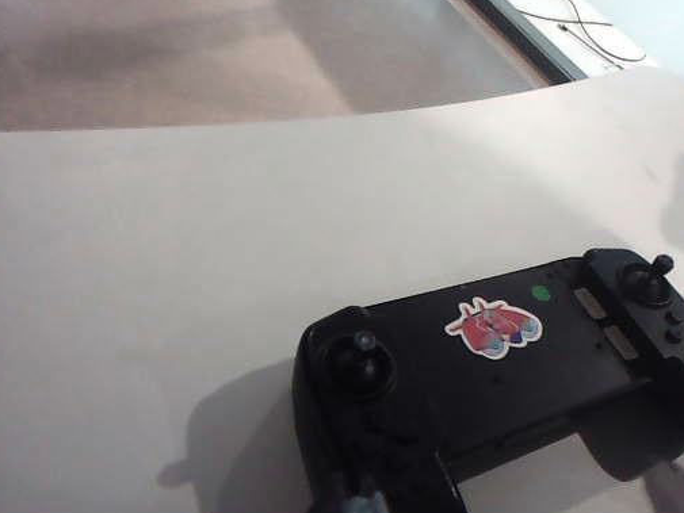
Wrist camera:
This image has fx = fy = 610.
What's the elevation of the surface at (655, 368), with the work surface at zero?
Its height is 3.0 cm.

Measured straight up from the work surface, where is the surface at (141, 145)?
Its height is 0.0 cm.

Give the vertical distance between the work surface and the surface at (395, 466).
It's 4.2 cm up.

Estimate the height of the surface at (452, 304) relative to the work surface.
Its height is 2.7 cm.

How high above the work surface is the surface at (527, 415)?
It's 2.9 cm up.

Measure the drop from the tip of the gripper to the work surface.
The tips are 16.6 cm up.

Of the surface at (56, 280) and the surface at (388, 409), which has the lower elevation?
It's the surface at (56, 280).

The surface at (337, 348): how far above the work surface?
Its height is 3.9 cm.

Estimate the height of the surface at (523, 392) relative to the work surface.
Its height is 2.9 cm.

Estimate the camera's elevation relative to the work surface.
The camera is at 26.1 cm.

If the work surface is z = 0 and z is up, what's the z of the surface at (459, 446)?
Its height is 3.2 cm.

